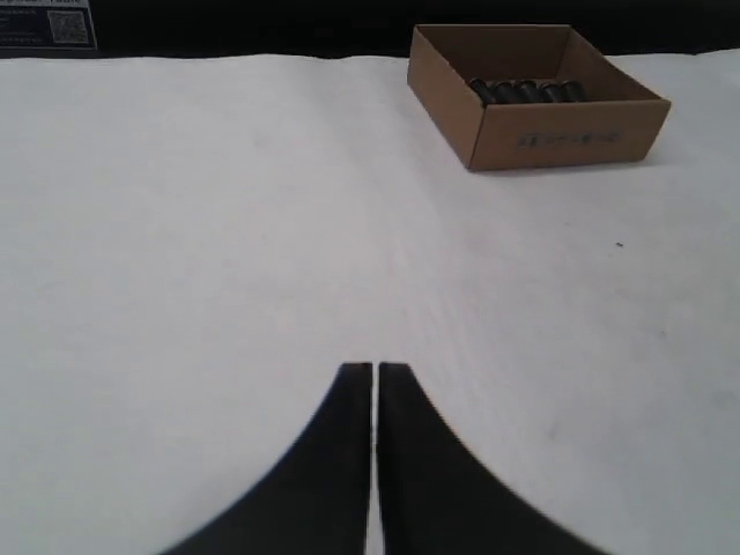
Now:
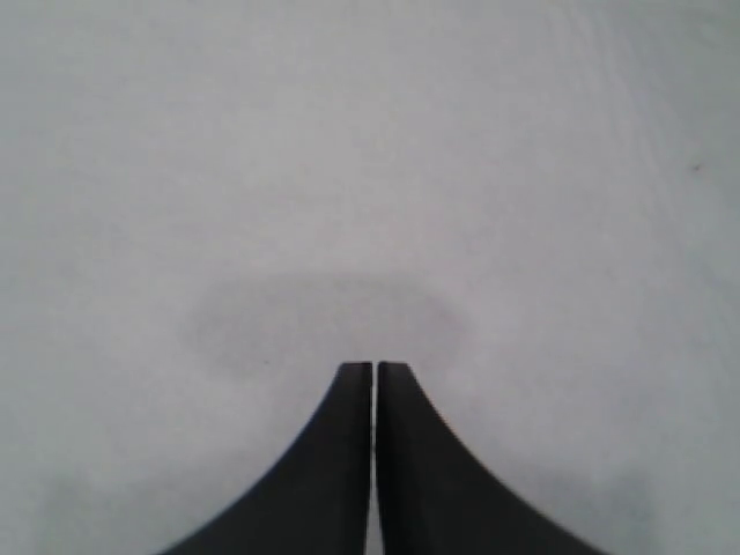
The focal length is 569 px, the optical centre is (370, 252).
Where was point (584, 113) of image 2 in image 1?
[446, 398]
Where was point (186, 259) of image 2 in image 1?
out of view
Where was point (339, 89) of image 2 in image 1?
[219, 418]
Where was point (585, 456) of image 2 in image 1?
out of view
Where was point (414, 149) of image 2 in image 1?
hidden
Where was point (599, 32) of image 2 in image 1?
[448, 316]
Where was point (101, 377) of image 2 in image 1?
out of view
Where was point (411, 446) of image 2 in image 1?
on the gripper
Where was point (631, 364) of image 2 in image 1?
out of view
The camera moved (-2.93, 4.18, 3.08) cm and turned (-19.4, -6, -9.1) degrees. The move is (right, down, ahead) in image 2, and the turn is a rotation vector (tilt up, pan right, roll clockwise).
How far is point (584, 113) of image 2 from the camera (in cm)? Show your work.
Same point in image 1: (446, 398)
Lens distortion: small
Without the rotation = (446, 398) rotated by (19.4, 6, 9.1) degrees = (496, 218)
Shift in y = 218 - 113 = 105 px
Pixels from centre = 218 - 252 = -34 px
Depth = (focal length * move down - pixels from centre * move ahead) / shift = (569 * 4.18 - (-34) * 3.08) / 105 = (2378.42 - (-104.72)) / 105 = 2483.14 / 105 = 23.6 cm
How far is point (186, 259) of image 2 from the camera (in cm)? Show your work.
Same point in image 1: out of view, so can't triangulate
Depth ≈ 18.8 cm
